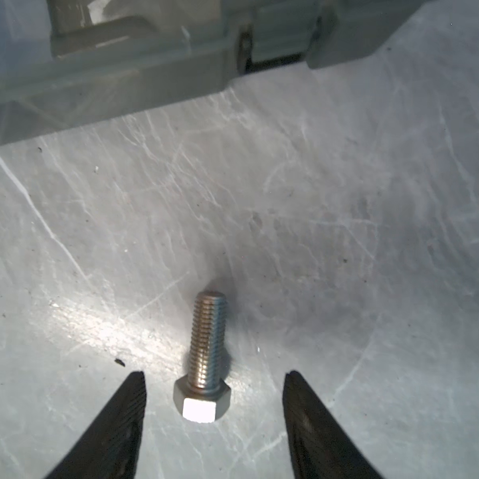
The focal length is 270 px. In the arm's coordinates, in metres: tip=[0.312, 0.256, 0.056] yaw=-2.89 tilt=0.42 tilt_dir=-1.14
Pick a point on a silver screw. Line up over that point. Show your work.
Silver screw: at (202, 393)
Where the gripper would land: (216, 346)
Gap right in the image ~ -0.005 m
Gap up in the image ~ -0.017 m
Image right, in the arm's axes = (cos(yaw), sin(yaw)) = (cos(-2.89), sin(-2.89)) = (-0.969, -0.249)
Image up, in the arm's axes = (-sin(yaw), cos(yaw)) = (0.249, -0.969)
Move = gap right * image right + gap up * image up = -0.005 * (-0.969, -0.249) + (-0.017) * (0.249, -0.969) = (0.001, 0.018) m
New position = tip + move = (0.312, 0.256) + (0.001, 0.018) = (0.313, 0.274) m
Length of the move = sqrt(0.001**2 + 0.018**2) = 0.018 m
Lined up before the move (within 0.02 m)? 0.018 < 0.02, so yes
